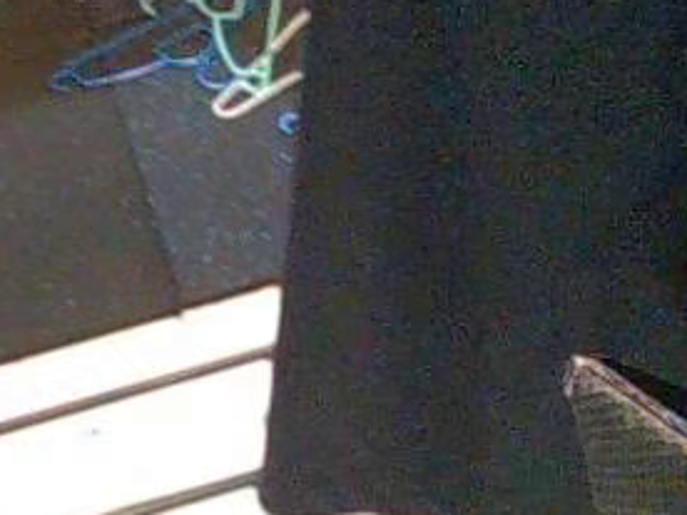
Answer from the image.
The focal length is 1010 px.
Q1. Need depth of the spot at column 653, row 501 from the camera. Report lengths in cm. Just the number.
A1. 10.1

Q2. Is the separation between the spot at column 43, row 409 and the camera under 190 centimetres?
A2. Yep

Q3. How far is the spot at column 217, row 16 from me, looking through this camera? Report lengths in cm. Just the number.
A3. 125.8

